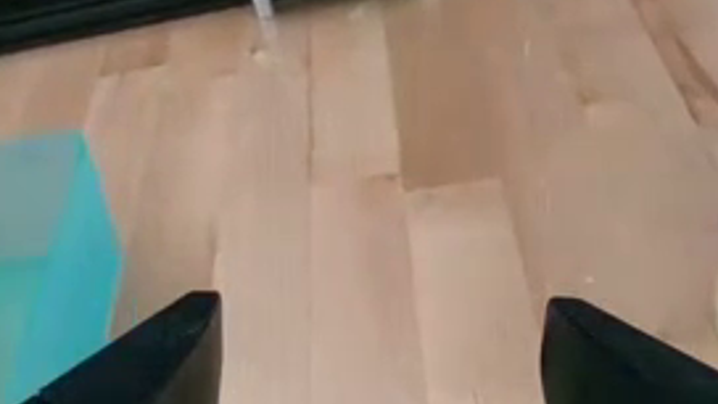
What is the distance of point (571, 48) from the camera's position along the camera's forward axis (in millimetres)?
475

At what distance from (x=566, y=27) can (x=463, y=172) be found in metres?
0.128

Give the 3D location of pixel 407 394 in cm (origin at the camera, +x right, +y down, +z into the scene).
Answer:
(1.8, 7.5, 33.8)

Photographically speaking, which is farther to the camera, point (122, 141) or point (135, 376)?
point (122, 141)

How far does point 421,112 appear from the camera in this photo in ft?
1.509

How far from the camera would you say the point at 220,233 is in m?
0.423

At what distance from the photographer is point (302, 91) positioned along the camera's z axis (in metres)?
0.495

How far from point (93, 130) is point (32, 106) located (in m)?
0.062

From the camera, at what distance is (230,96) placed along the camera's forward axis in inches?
19.84

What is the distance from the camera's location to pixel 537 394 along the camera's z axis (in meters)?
0.328

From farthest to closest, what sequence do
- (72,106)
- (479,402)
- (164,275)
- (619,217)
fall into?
1. (72,106)
2. (164,275)
3. (619,217)
4. (479,402)

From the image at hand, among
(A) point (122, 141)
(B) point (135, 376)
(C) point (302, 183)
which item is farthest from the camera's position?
(A) point (122, 141)

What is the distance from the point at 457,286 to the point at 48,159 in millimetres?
199

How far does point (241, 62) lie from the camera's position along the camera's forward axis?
53.0 centimetres

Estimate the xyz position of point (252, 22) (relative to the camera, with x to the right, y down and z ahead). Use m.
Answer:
(-0.071, -0.118, 0.558)

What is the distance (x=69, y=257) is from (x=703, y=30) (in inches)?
13.57

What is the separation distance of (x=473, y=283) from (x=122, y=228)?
18.6cm

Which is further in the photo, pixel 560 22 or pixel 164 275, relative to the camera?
pixel 560 22

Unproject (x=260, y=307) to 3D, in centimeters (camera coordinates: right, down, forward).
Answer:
(-4.5, 4.7, 38.4)

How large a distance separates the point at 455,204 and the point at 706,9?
0.636 feet

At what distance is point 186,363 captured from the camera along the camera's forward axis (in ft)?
0.277

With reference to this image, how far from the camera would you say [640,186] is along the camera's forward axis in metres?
0.394

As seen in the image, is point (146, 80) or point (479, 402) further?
point (146, 80)
